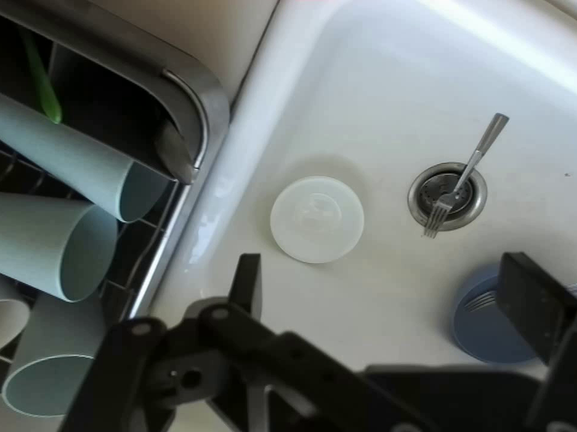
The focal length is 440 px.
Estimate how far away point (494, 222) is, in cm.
67.2
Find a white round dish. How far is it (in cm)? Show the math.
Location: (317, 219)
Opposite edges: (269, 219), (364, 219)
Apparent size = 364 - 269 = 95 px
Actual size: about 13.9 cm
Distance from the camera = focal length * actual size / apparent size = 440 * 13.9 / 95 = 64.4 cm
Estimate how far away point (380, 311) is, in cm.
73.9
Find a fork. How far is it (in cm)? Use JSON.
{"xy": [466, 174], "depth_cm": 64.0}
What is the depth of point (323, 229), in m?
0.656
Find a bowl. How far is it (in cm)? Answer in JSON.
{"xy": [490, 330], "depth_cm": 70.1}
